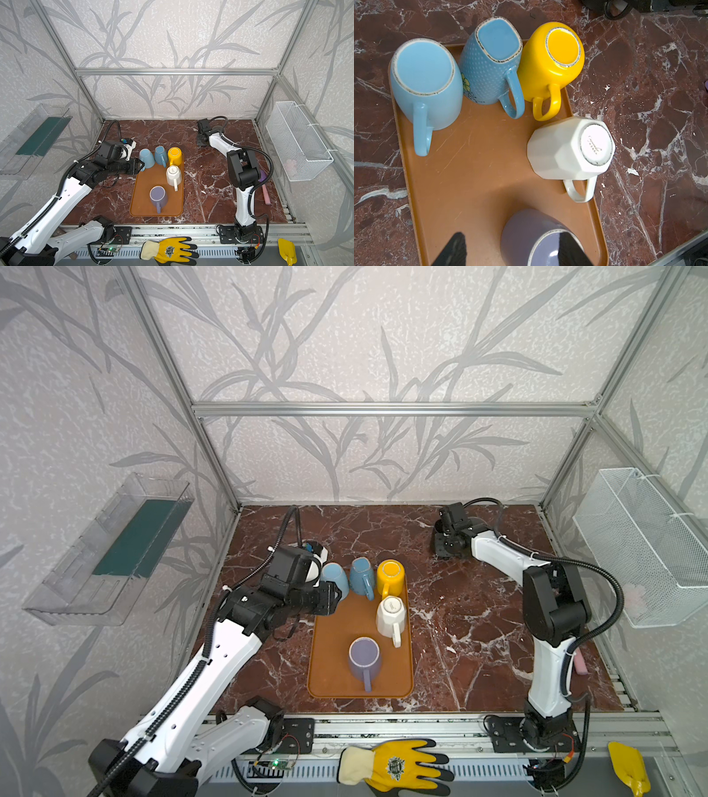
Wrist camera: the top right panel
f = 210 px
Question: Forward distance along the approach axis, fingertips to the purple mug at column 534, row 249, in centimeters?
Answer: About 8 cm along the axis.

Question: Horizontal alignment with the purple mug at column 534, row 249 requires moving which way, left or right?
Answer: Going by the photo, right.

